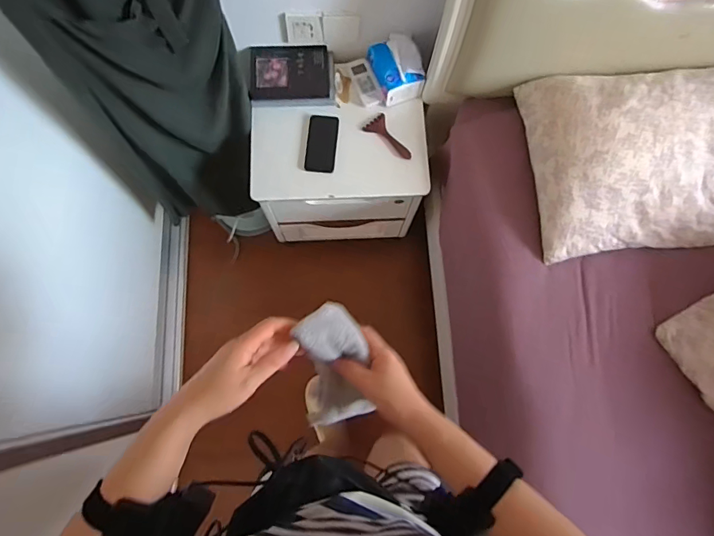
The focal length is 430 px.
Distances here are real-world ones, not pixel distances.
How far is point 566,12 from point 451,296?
662 mm

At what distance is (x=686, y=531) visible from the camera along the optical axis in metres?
0.856

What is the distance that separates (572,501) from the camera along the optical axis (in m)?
0.873

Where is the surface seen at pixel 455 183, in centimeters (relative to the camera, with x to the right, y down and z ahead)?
(24.3, -20.7, 105.9)

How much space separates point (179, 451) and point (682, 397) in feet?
3.232

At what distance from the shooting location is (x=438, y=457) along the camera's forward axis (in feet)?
1.437

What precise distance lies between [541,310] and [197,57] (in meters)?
0.870

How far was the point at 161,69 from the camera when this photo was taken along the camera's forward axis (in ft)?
2.666

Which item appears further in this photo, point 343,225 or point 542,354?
point 343,225

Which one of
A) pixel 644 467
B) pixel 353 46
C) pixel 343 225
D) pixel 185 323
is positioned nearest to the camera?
pixel 644 467

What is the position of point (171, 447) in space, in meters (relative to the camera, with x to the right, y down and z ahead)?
(-0.171, 0.165, 0.395)

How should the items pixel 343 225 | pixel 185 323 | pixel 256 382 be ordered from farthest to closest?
pixel 185 323, pixel 343 225, pixel 256 382

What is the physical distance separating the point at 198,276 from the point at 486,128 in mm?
1069

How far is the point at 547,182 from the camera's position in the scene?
0.925 meters

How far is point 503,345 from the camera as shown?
98.0 centimetres

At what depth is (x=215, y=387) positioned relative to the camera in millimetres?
406

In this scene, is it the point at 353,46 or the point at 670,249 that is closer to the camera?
the point at 670,249

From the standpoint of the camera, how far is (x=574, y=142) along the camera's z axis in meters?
0.905

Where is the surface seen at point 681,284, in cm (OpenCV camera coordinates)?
(71.7, 3.7, 95.1)

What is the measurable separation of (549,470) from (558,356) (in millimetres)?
235

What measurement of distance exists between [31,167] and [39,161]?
0.035 m

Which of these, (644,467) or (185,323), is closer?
(644,467)

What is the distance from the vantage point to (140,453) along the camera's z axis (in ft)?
1.272
